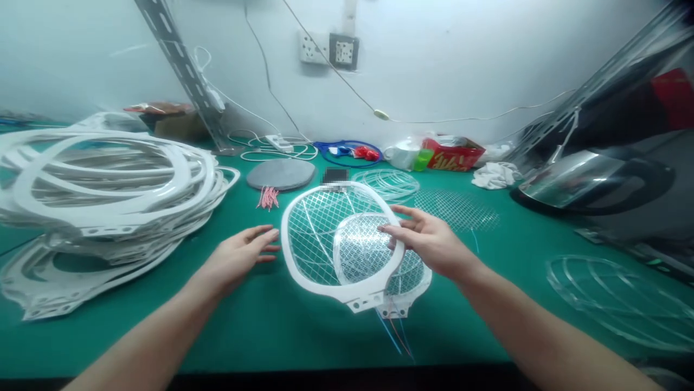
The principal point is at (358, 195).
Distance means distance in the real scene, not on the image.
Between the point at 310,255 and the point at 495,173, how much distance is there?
2.429 feet

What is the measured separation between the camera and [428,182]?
0.568 metres

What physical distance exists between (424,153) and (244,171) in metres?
0.597

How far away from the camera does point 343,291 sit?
0.202m

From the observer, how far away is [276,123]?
699 millimetres

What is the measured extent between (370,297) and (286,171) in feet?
1.527

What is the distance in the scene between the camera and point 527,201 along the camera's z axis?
0.556m

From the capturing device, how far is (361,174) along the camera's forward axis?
21.75 inches

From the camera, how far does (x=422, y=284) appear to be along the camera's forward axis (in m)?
0.283

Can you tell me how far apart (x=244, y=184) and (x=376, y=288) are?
17.64 inches

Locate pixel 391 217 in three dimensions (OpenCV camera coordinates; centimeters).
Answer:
(4.9, 4.3, 25.0)

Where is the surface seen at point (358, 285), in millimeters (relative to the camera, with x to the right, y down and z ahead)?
(1, 143, 204)

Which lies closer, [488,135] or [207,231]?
[207,231]

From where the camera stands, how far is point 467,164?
2.279 feet

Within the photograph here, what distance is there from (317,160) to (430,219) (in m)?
0.525

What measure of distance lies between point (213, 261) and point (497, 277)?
299 millimetres

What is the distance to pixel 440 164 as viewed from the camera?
0.676 meters

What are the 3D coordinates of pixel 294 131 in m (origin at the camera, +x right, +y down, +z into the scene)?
(-0.266, -0.352, 0.713)

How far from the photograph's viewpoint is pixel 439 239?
0.186m
